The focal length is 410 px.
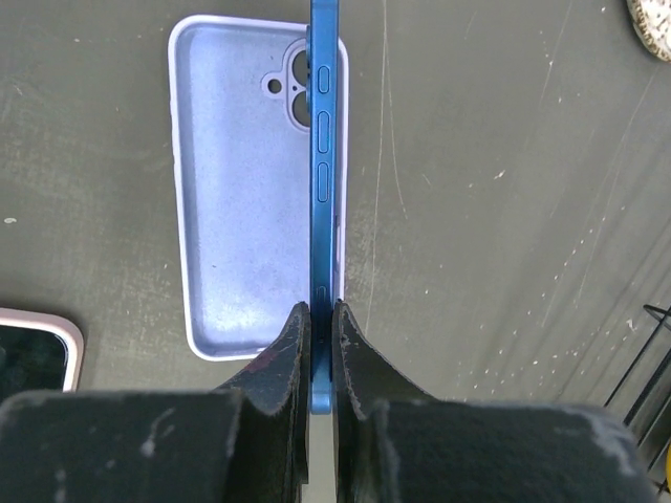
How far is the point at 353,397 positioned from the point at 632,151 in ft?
0.901

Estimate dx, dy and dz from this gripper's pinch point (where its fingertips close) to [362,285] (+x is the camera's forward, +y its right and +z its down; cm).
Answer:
(7.3, 1.8, -0.4)

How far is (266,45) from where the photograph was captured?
7.04 inches

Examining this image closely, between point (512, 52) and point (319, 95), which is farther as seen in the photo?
point (512, 52)

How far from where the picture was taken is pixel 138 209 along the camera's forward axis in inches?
7.16

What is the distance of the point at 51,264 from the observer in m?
0.177

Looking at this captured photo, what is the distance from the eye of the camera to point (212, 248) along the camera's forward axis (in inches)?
7.58

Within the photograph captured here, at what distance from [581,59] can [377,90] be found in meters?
0.125

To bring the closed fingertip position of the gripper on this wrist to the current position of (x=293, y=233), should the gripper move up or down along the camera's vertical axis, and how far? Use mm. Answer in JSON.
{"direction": "up", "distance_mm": 31}

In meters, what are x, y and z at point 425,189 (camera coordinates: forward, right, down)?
(0.219, 0.048, -0.035)

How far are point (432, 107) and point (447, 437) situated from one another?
203mm

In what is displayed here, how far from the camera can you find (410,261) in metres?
0.227

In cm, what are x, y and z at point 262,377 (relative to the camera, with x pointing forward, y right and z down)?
(8.2, -1.4, 2.4)

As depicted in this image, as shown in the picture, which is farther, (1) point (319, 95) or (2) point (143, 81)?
(2) point (143, 81)

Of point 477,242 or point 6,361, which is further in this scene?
point 477,242

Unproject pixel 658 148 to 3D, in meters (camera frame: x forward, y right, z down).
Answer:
(0.259, 0.207, -0.068)

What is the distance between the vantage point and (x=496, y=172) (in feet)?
0.753

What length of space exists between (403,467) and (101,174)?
0.185 m

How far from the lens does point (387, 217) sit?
217mm

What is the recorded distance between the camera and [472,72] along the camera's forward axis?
0.695 ft

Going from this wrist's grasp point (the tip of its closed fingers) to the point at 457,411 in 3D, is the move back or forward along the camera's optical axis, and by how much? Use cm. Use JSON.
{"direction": "back", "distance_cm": 11.5}

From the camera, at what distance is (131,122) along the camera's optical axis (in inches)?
6.82

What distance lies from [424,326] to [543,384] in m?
0.109

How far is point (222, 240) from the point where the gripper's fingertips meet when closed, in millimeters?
71

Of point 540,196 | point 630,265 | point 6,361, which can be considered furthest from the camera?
point 630,265

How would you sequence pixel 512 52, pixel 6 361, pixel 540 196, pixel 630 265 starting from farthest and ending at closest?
pixel 630 265, pixel 540 196, pixel 512 52, pixel 6 361

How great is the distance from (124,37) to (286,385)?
0.533ft
